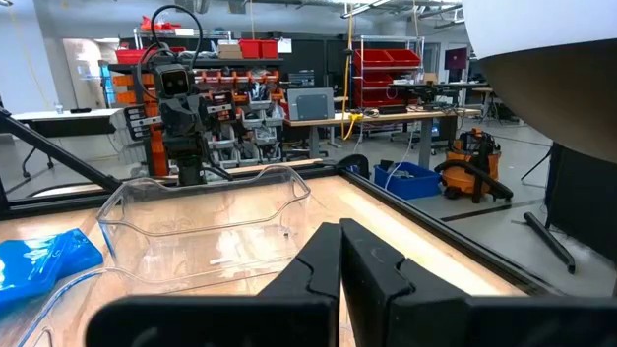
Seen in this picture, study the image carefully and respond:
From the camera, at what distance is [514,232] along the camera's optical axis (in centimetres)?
217.7

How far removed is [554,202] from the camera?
2118 millimetres

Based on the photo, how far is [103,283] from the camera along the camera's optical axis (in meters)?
0.414

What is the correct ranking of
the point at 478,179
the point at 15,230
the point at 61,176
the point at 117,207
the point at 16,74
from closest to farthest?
the point at 117,207 → the point at 15,230 → the point at 478,179 → the point at 61,176 → the point at 16,74

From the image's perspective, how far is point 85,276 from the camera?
0.407m

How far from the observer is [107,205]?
383 mm

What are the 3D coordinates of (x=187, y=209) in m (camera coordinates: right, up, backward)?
(-0.243, -0.073, -0.642)

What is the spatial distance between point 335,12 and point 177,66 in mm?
5093

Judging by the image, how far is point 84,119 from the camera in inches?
137.58

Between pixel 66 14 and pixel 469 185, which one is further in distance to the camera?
pixel 66 14

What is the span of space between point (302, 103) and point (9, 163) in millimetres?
3623

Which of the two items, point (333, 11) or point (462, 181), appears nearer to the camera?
point (462, 181)

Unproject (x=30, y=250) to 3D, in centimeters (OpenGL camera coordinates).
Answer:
(-36.8, -10.2, -42.1)

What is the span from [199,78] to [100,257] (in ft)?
6.141

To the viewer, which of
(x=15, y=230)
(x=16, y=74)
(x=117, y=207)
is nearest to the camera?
(x=117, y=207)

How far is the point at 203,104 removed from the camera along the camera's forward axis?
1.822 ft

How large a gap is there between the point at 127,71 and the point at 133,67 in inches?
3.26

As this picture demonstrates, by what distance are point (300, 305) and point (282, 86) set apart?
8.004 ft

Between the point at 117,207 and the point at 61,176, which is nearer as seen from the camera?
the point at 117,207

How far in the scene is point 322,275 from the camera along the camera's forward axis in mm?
66

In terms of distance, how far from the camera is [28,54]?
13.444ft

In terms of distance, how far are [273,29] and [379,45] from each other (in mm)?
1704

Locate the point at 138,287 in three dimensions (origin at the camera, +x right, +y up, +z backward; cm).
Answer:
(-21.5, -14.5, -40.2)
